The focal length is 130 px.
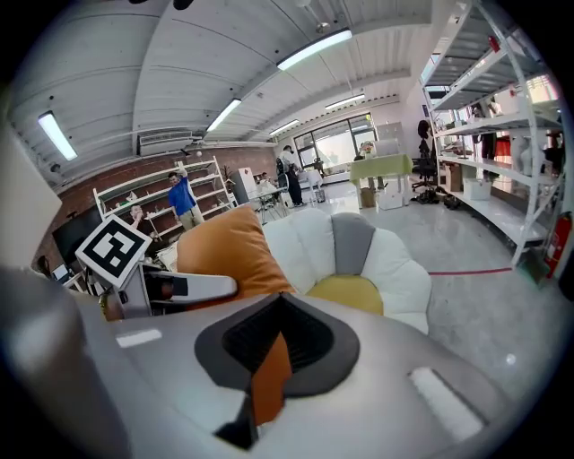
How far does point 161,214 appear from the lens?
265.8 centimetres

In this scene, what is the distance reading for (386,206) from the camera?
67.23 inches

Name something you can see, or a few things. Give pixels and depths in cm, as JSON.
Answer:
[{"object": "seat", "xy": [386, 261], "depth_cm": 51.6}]

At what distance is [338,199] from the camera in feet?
9.935

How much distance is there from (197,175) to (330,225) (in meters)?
4.187

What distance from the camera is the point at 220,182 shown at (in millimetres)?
3805

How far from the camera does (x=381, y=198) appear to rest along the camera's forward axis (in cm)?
172.3

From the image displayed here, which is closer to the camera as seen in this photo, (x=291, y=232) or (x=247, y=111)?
(x=291, y=232)

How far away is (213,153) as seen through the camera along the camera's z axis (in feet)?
12.390

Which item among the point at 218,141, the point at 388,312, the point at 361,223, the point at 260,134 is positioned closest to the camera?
the point at 388,312

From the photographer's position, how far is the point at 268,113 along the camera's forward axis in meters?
3.409

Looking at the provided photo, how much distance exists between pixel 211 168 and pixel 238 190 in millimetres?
1091

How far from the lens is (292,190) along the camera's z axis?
3260 millimetres

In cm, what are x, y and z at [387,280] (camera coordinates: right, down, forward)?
(43.9, 23.0, 47.6)

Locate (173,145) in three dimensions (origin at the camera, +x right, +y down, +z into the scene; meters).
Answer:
(-2.835, -2.071, 2.574)

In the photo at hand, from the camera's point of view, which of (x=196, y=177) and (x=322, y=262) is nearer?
(x=322, y=262)

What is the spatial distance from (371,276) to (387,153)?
196.3 cm

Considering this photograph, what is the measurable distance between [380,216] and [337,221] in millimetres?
1368
